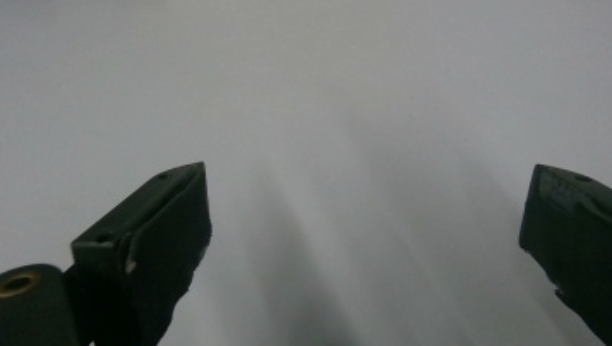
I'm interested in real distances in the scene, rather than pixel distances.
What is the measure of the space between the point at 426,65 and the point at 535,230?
12.0 centimetres

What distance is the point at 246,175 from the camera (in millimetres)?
165

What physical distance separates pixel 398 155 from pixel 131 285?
12.2 centimetres

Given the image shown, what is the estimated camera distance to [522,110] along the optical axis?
165mm

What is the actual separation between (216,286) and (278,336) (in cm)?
3.0

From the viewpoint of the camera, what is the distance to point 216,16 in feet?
0.727

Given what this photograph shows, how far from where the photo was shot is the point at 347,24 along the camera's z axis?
8.09 inches

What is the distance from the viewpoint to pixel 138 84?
0.200 metres

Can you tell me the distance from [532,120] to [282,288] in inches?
5.16

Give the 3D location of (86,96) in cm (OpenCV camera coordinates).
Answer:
(-11.5, -4.0, 20.0)

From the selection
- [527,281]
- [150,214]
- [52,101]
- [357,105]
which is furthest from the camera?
[52,101]

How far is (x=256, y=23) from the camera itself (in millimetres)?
215

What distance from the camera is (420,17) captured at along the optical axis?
20.2 centimetres

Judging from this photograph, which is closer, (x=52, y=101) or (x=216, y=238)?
(x=216, y=238)

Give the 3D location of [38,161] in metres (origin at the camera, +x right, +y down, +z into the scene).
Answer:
(-0.126, -0.005, 0.182)

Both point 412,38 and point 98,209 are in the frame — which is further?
point 412,38

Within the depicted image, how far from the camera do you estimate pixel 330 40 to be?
0.659 ft

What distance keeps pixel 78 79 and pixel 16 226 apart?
0.085 meters

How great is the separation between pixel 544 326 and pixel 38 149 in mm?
227

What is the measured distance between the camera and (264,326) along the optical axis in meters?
0.133

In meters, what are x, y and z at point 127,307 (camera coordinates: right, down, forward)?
(-0.030, 0.023, 0.066)

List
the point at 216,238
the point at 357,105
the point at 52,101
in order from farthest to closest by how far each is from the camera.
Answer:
1. the point at 52,101
2. the point at 357,105
3. the point at 216,238

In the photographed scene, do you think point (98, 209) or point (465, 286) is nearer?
point (465, 286)
